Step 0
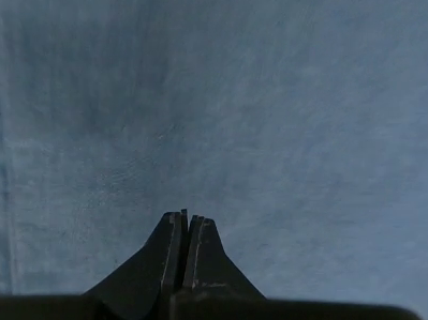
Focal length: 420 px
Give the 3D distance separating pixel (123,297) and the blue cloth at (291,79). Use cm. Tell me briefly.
About 13.2cm.
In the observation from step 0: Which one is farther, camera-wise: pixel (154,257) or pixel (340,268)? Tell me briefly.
Probably pixel (340,268).
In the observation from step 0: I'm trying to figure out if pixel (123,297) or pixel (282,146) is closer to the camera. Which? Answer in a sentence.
It's pixel (123,297).
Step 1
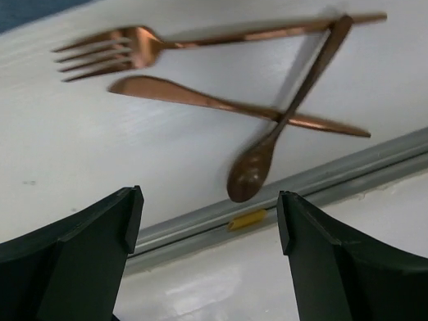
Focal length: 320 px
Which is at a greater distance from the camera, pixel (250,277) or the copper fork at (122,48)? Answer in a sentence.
Pixel (250,277) is the farther one.
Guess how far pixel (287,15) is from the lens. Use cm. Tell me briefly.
Roughly 20.8cm from the viewpoint.
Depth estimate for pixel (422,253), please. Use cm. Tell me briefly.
39.2cm.
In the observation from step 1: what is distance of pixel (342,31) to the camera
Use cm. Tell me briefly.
Somewhere near 21.0cm.
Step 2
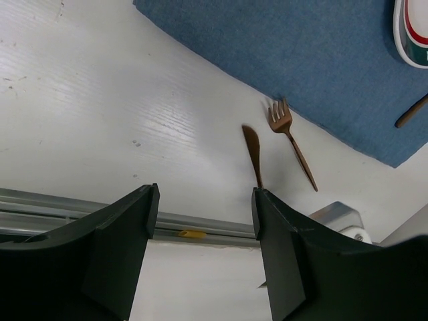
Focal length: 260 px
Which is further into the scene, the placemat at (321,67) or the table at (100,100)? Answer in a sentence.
I'd go with the placemat.
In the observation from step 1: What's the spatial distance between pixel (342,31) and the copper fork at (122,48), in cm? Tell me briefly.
roughly 14.3cm
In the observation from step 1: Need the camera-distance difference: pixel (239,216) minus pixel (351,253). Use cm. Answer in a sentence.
Pixel (239,216) sits 23.4cm further back.
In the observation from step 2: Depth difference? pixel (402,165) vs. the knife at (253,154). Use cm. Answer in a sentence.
That's about 14.7cm.
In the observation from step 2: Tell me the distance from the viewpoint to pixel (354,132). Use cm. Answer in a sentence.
It's roughly 33.5cm from the lens.
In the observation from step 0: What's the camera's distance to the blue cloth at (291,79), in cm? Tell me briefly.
18.3cm from the camera.
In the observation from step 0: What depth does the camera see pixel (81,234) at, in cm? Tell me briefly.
Somewhere near 18.5cm.
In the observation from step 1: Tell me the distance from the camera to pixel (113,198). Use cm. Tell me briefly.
About 13.0cm.
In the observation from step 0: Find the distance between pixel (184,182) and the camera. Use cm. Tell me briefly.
Depth: 19.0cm.
